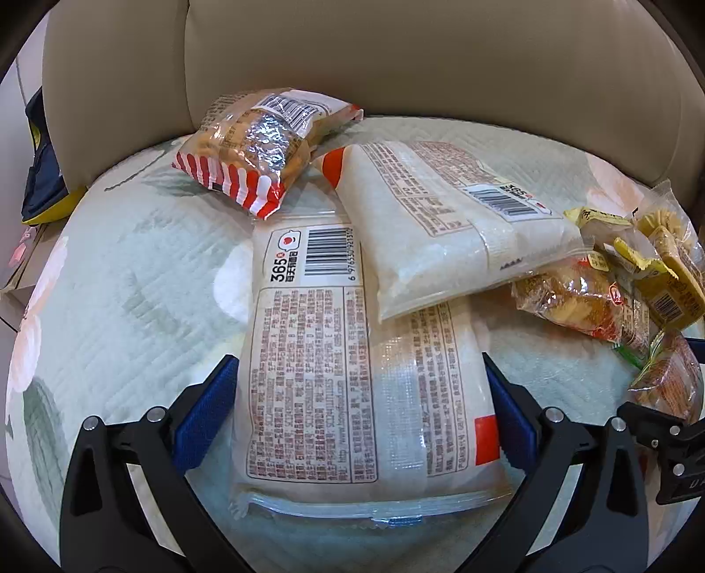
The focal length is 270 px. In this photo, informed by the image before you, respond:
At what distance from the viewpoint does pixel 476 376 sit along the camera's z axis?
0.083 meters

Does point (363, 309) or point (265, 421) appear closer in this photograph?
point (265, 421)

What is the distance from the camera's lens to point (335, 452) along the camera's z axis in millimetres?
71

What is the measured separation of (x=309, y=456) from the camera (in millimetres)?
70

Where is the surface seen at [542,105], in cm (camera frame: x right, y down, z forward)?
(20.7, -19.5, 18.8)

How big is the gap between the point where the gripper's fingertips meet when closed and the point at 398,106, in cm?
23.3

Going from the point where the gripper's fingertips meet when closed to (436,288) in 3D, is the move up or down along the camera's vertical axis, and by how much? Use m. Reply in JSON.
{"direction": "up", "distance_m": 0.034}

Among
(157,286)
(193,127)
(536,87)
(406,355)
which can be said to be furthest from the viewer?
(193,127)

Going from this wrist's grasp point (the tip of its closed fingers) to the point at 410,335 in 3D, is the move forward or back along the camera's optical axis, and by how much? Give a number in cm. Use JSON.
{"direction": "back", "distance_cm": 3.7}

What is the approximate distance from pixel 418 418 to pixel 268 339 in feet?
0.195

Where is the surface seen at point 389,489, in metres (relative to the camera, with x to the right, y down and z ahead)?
(0.011, 0.060, 0.064)

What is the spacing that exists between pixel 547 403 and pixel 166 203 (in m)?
0.268

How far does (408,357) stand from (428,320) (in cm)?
1.6

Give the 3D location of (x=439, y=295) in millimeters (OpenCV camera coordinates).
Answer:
(28, 3, 82)

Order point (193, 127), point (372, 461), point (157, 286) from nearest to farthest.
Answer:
point (372, 461)
point (157, 286)
point (193, 127)

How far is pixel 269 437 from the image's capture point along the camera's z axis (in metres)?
0.074

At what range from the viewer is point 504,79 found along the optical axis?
0.177 meters

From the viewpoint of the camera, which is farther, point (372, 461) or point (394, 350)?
point (394, 350)

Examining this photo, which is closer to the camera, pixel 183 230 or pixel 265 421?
pixel 265 421

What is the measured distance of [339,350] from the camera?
92mm

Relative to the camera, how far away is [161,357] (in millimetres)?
102

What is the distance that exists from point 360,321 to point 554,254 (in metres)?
0.084

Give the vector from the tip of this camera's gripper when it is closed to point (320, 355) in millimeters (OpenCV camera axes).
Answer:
(-10, -11, -39)

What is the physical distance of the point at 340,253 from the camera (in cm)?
11.9

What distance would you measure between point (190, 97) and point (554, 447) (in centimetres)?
35.6

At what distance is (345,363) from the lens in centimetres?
8.9
